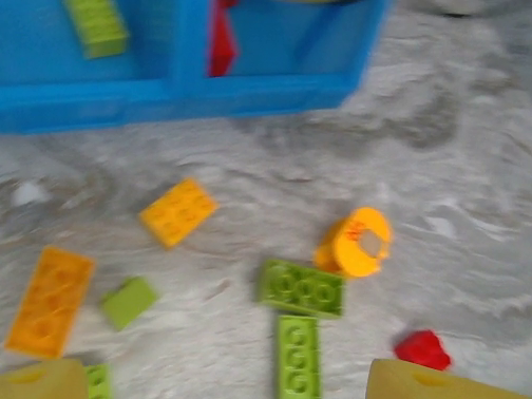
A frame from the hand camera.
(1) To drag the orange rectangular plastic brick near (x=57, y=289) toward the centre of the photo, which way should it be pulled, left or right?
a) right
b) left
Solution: a
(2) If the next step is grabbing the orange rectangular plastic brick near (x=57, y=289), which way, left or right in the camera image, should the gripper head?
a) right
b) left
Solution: b
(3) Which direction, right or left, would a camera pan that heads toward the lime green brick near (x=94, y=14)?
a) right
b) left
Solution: b
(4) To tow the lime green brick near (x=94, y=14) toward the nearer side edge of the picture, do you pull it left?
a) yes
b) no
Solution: a
